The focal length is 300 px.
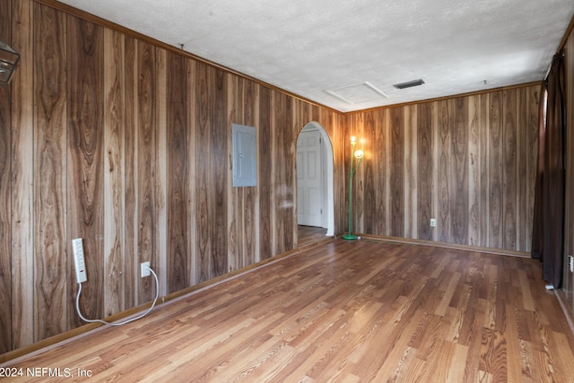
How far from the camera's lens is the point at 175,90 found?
2.89 metres

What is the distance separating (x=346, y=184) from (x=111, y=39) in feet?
14.4

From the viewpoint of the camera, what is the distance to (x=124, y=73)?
250cm

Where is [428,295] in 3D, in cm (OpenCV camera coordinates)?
(135, 99, 287)

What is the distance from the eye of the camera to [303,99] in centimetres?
470

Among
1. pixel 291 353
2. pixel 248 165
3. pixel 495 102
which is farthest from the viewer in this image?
pixel 495 102

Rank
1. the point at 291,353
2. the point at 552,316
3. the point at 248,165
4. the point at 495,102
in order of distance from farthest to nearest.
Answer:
the point at 495,102 → the point at 248,165 → the point at 552,316 → the point at 291,353

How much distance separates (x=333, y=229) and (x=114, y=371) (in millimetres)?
4151

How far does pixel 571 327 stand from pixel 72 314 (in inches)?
144

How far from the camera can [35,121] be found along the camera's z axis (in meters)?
2.02

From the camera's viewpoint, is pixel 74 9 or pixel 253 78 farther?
pixel 253 78

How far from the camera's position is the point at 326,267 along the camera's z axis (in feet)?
12.5

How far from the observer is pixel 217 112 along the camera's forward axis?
3.30 meters

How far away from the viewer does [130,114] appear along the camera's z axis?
2.54 m

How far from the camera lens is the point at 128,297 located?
255cm

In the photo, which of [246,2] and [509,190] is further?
[509,190]

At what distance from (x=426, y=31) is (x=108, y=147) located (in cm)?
280

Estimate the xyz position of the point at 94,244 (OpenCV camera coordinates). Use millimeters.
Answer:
(-1477, 406, 2332)

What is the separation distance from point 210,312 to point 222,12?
2412mm

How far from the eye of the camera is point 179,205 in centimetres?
294

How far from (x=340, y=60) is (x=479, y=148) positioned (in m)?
2.73

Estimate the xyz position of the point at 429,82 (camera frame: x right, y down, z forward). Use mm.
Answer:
(1881, -1437, 3982)

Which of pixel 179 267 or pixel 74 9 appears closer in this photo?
pixel 74 9
